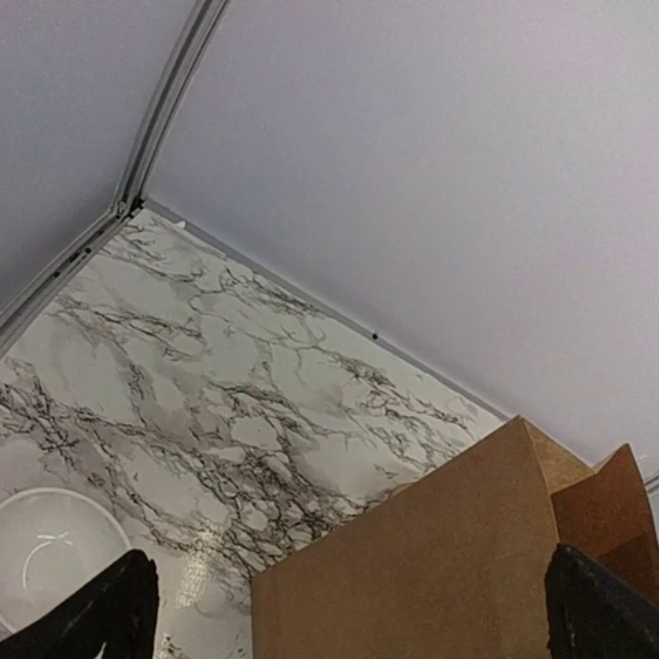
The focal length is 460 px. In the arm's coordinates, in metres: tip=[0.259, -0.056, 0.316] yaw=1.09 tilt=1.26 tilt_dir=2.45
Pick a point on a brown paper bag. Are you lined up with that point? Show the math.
Brown paper bag: pixel (437, 573)
Where the gripper would land if lowered straight down: (134, 643)
Offset right in the picture ≈ 0.095 m
Offset up in the picture ≈ 0.030 m
Picture right, in the arm's axes = (cos(yaw), sin(yaw)) = (cos(1.09), sin(1.09)) = (0.462, 0.887)
Picture up, in the arm's axes = (-sin(yaw), cos(yaw)) = (-0.887, 0.462)
Move = offset right × picture right + offset up × picture up = 0.095 × (0.462, 0.887) + 0.030 × (-0.887, 0.462) = (0.017, 0.098) m
Target = tip + move = (0.259, -0.056) + (0.017, 0.098) = (0.276, 0.042) m
Length of the move = √(0.017² + 0.098²) = 0.099 m
Lined up (within 0.02 m)? 0.099 ≥ 0.02, so no
